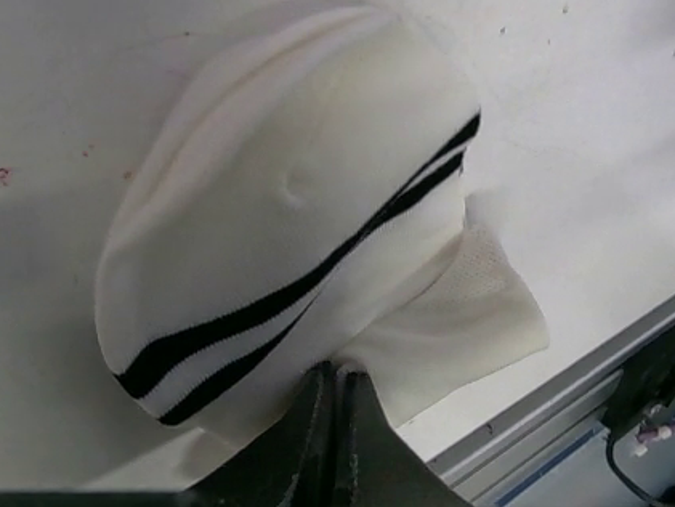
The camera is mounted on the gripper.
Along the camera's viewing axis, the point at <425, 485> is 7.9 centimetres out.
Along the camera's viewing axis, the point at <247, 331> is 11.4 centimetres out.
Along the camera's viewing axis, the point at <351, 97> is 10.2 centimetres out.
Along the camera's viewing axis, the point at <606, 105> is 17.3 centimetres out.
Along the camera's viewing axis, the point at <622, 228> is 22.3 centimetres out.
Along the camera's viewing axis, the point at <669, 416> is 42.3 centimetres out.
